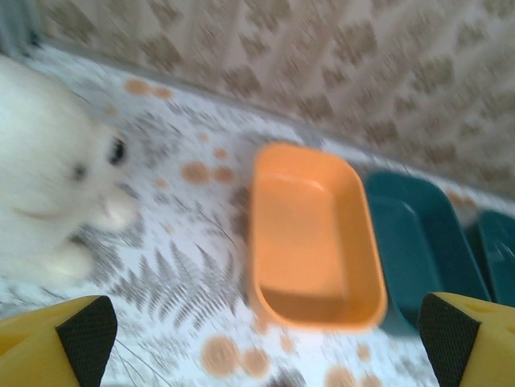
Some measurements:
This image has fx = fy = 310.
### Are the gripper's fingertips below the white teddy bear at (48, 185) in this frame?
yes

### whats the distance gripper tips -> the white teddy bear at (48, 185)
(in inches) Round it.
7 in

